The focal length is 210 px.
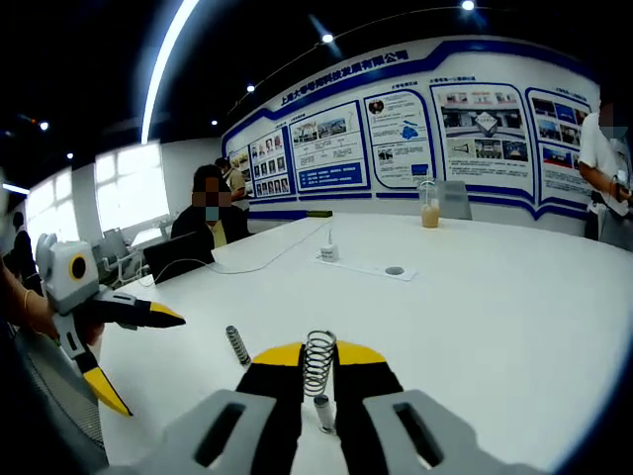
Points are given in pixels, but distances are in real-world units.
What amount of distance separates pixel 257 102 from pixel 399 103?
258.3cm

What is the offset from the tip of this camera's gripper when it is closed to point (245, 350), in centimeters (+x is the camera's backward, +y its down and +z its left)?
(-10.0, 7.1, 9.7)

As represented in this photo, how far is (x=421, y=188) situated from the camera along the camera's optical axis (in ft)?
2.224

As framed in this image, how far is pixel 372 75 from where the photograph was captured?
5.550ft

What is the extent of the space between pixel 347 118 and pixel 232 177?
1.534m

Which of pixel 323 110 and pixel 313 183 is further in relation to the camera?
pixel 313 183

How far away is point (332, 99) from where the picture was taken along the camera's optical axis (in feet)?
6.968

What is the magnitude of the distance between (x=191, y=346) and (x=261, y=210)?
151.10 inches

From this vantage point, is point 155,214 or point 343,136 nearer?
point 343,136

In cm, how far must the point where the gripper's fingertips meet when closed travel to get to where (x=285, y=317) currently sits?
21.3

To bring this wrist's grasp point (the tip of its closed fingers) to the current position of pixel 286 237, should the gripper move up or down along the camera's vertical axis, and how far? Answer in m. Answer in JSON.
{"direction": "up", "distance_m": 0.088}

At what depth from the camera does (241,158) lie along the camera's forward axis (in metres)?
3.793

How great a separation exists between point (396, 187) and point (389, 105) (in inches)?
36.09

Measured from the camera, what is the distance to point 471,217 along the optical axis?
4.172ft

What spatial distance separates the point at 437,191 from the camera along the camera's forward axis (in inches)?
25.59

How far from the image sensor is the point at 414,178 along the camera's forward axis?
1896 mm

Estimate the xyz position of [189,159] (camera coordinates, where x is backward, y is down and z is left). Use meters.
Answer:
(-3.778, -1.937, 2.984)

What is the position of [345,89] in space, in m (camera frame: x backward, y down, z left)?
(-1.963, -1.848, -0.303)

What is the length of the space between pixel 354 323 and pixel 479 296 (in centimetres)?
22.8

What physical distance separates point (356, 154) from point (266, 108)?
1.951m

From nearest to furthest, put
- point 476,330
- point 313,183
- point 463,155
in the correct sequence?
point 476,330
point 463,155
point 313,183

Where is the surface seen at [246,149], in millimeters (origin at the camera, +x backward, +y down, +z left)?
(-3575, -1845, 1429)

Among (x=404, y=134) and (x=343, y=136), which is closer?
(x=404, y=134)

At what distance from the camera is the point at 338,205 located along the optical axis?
105.14 inches

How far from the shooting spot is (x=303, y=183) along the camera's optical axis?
9.640 ft

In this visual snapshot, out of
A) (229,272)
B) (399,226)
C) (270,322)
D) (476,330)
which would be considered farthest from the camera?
(399,226)

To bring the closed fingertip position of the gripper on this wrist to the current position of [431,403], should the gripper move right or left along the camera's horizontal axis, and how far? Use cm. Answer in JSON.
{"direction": "right", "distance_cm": 3.2}
